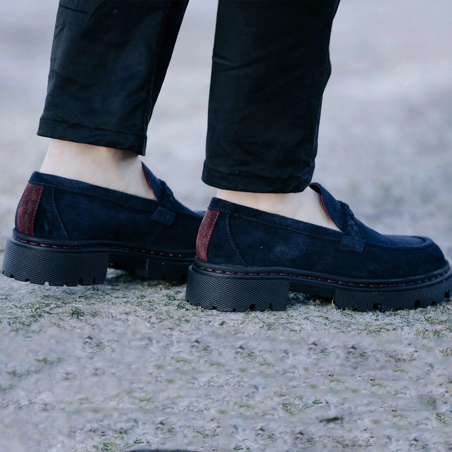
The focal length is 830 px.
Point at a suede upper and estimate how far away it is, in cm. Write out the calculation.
Location: (316, 243)
Opposite edges: (202, 229), (446, 261)
Span in the image = √((446 − 202)² + (261 − 229)²) = 246 px
Actual span ≈ 27.3 cm
Depth = focal length × actual span ÷ span in the image = 830 × 27.3 ÷ 246 = 92.1 cm
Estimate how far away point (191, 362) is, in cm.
82.2
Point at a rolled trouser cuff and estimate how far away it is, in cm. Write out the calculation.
Location: (255, 182)
Opposite edges: (201, 178), (307, 185)
Span in the image = √((307 − 201)² + (185 − 178)²) = 106 px
Actual span ≈ 11.0 cm
Depth = focal length × actual span ÷ span in the image = 830 × 11.0 ÷ 106 = 86.1 cm
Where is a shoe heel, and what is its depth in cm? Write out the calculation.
Location: (236, 291)
Opposite edges: (187, 287), (288, 297)
Span in the image = √((288 − 187)² + (297 − 287)²) = 101 px
Actual span ≈ 11.0 cm
Depth = focal length × actual span ÷ span in the image = 830 × 11.0 ÷ 101 = 90.4 cm
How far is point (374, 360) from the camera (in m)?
0.842
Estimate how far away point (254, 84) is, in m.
0.817
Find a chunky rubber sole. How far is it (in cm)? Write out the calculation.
Location: (85, 263)
Opposite edges: (3, 261), (188, 266)
Span in the image = √((188 − 3)² + (266 − 261)²) = 185 px
Actual span ≈ 20.3 cm
Depth = focal length × actual span ÷ span in the image = 830 × 20.3 ÷ 185 = 91.1 cm
